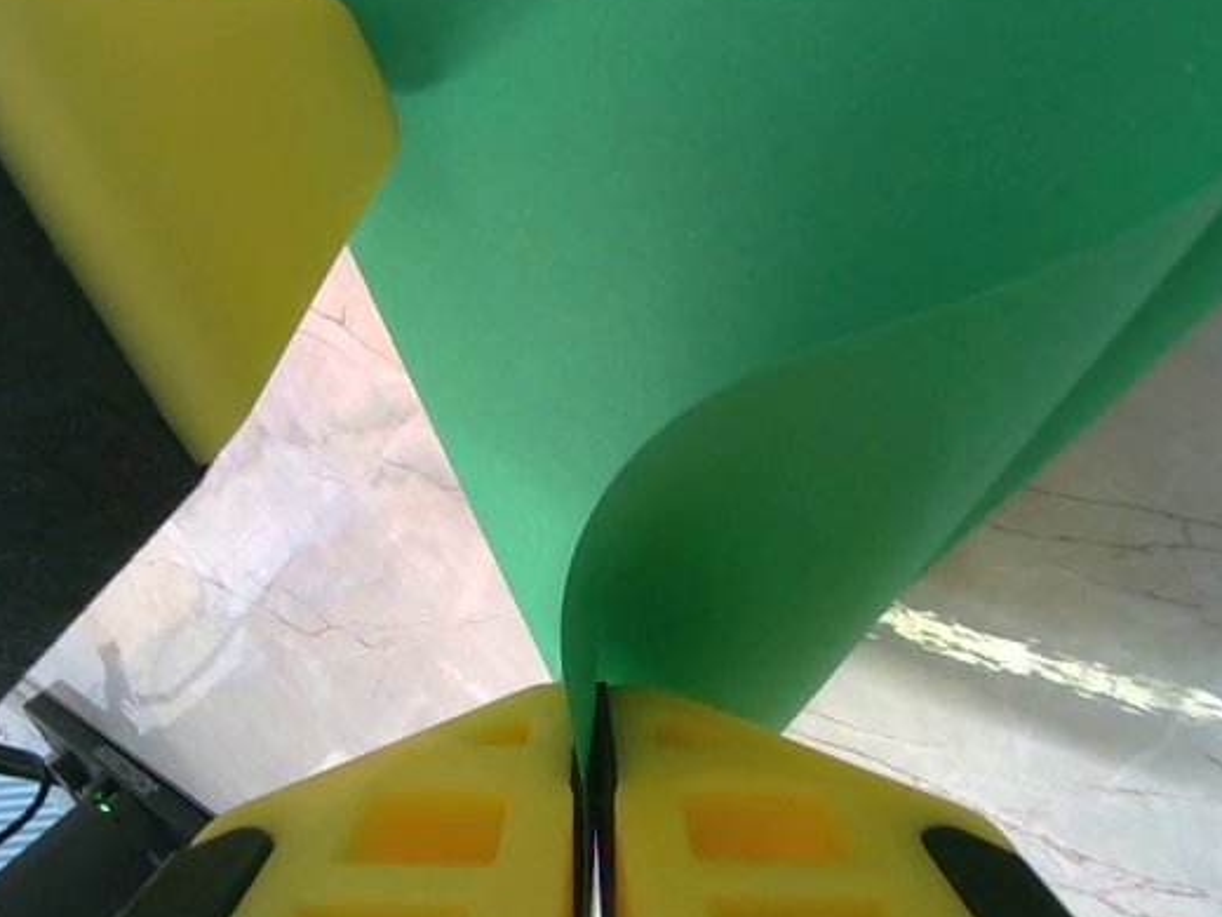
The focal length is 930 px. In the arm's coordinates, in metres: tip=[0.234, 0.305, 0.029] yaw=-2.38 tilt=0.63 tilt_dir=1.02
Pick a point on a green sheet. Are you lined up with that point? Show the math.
Green sheet: at (837, 142)
Where the gripper would land, going straight down: (697, 597)
Gap right in the picture ≈ 0.009 m
Gap up in the picture ≈ 0.058 m
Picture right, in the arm's axes = (cos(yaw), sin(yaw)) = (cos(-2.38), sin(-2.38)) = (-0.724, -0.690)
Picture up, in the arm's axes = (-sin(yaw), cos(yaw)) = (0.690, -0.724)
Move = gap right · picture right + gap up · picture up = 0.009 · (-0.724, -0.690) + 0.058 · (0.690, -0.724) = (0.034, -0.048) m
Target = tip + move = (0.234, 0.305) + (0.034, -0.048) = (0.268, 0.257) m
Length of the move = √(0.034² + (-0.048)²) = 0.059 m
Lined up (within 0.02 m)? 0.059 ≥ 0.02, so no
